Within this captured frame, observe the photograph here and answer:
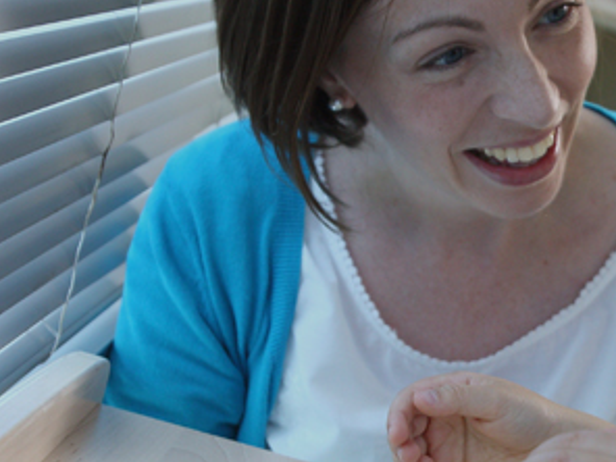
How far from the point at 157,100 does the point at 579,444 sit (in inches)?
35.1

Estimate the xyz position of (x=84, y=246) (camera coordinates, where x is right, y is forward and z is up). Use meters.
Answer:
(-0.18, 1.45, -0.01)

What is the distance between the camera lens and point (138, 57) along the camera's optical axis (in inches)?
57.9

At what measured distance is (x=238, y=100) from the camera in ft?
4.56

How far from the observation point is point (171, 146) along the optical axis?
166cm

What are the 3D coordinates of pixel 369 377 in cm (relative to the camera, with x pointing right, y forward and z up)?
(6, 141, -13)

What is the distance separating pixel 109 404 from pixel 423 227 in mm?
309

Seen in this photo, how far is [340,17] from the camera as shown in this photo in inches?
49.7

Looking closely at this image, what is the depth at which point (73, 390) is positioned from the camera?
121 centimetres

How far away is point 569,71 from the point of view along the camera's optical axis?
51.6 inches

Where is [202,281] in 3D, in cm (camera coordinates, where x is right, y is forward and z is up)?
(-8, 144, -4)

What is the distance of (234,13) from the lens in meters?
1.34

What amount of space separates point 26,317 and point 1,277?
79 mm

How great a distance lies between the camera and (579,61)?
1319 mm

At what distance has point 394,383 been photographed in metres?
1.41
